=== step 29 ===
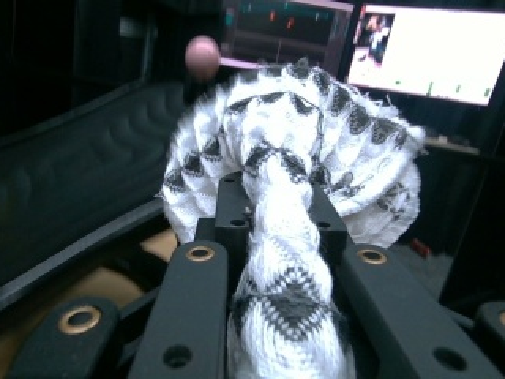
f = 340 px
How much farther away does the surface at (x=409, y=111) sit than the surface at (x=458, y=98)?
28 cm.

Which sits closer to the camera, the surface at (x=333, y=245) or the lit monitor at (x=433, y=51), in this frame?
The surface at (x=333, y=245).

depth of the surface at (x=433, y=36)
144 cm.

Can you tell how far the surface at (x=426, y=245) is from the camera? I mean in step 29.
209 cm.

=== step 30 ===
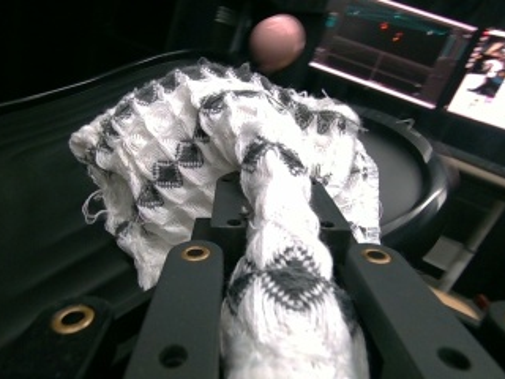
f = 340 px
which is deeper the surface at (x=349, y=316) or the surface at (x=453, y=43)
The surface at (x=453, y=43).

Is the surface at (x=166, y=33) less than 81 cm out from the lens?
Nope.

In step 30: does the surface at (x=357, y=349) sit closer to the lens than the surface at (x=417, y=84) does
Yep.

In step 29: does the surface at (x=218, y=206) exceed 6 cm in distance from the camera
Yep.

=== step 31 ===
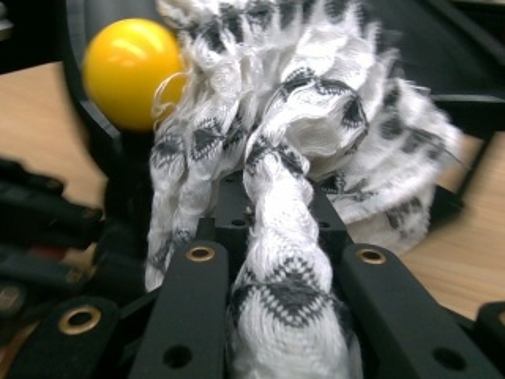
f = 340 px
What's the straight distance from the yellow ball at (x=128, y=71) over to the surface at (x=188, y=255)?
10 cm.

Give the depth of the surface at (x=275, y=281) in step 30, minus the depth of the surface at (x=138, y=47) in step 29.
-187 cm.

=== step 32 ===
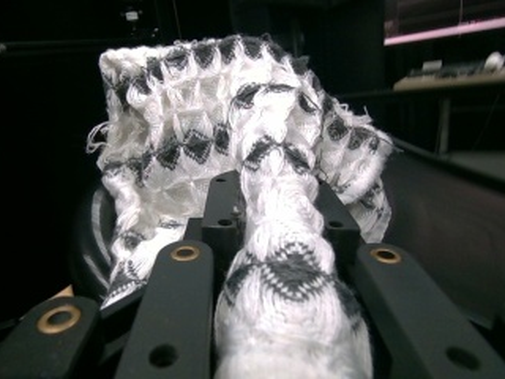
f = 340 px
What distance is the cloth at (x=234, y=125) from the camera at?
12 cm.

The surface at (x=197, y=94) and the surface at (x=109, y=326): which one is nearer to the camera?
The surface at (x=109, y=326).

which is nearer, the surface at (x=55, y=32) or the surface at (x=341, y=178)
The surface at (x=341, y=178).

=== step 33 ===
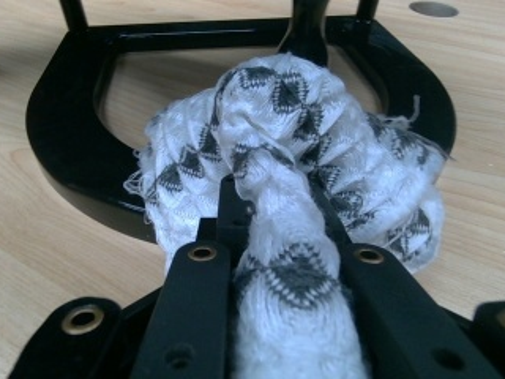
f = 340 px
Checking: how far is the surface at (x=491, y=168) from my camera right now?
19 cm.

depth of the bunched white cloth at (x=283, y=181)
9 cm.

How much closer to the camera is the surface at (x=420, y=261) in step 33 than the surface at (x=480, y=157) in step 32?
139 cm.

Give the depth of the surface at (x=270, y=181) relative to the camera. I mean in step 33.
9 cm.

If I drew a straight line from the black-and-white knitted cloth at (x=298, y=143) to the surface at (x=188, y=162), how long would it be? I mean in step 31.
4 cm.

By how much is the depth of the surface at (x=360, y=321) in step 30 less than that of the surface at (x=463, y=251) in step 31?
19 cm.

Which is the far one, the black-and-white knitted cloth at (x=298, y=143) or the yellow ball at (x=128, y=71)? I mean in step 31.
The yellow ball.

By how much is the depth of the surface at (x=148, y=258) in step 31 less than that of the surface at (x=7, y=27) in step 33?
18 cm.

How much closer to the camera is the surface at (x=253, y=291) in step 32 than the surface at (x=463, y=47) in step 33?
24 cm.

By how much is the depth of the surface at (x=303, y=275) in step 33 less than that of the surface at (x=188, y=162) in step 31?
5 cm.

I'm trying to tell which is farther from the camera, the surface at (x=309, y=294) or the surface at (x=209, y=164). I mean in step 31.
The surface at (x=209, y=164).

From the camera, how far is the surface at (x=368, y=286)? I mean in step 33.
7 cm.

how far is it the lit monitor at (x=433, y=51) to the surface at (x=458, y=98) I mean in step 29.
22 cm.

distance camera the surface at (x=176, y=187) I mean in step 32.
13 cm.

